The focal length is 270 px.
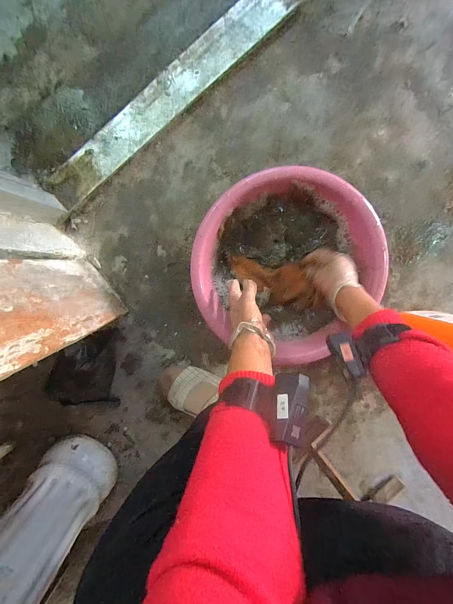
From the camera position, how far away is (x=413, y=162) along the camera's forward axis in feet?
1.75

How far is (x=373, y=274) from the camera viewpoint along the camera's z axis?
47.8 centimetres

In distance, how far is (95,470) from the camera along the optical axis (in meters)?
0.60

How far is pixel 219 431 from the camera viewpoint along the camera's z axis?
25.9 centimetres

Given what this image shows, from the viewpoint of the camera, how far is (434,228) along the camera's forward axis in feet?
1.81

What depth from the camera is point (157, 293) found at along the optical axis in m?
0.58

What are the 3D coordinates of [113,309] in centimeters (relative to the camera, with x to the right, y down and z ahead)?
(-22.4, 1.5, 52.7)

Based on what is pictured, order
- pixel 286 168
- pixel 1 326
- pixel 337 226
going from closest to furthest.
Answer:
pixel 1 326, pixel 286 168, pixel 337 226

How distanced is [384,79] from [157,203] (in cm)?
50.7

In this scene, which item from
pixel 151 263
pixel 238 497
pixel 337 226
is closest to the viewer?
pixel 238 497

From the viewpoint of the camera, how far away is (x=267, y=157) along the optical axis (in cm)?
53.9

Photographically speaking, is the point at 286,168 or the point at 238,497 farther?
the point at 286,168

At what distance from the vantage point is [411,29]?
496mm

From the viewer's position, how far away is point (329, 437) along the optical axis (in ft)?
1.98

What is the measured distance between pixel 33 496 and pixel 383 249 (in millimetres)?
797

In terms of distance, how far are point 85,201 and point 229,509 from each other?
57.1 cm

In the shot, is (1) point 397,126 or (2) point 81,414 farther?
(2) point 81,414

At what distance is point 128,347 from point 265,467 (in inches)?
17.53

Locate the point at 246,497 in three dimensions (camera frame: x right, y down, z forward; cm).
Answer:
(1.7, 16.0, 21.7)

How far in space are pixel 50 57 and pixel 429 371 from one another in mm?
822

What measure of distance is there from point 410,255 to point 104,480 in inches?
33.29

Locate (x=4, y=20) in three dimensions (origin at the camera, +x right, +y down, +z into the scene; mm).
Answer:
(-432, -548, 516)

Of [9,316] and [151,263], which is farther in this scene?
[151,263]
